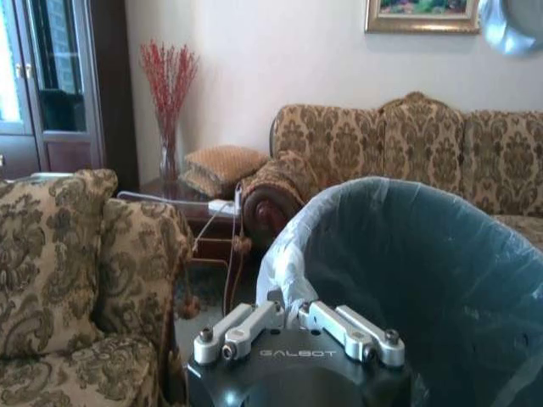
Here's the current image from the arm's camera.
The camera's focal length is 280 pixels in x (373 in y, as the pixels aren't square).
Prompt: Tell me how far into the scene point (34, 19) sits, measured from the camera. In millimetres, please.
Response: Looks like 1731mm.

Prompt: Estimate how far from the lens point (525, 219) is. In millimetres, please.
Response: It's 1701mm away.

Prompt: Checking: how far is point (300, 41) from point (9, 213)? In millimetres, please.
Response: About 1832mm apart.

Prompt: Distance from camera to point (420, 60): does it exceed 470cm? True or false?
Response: False

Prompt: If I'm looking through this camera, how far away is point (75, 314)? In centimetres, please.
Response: It's roughly 71.0cm from the lens.

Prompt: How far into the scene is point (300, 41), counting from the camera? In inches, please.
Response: Looks like 80.3in.

